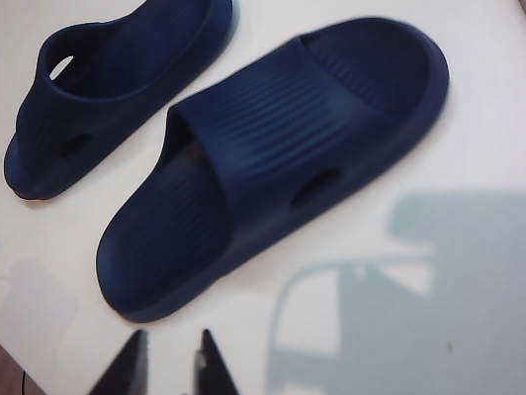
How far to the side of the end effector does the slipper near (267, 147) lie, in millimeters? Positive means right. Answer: 35
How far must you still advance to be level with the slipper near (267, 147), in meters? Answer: 0.158
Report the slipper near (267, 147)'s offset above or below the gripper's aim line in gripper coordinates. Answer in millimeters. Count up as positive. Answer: -41
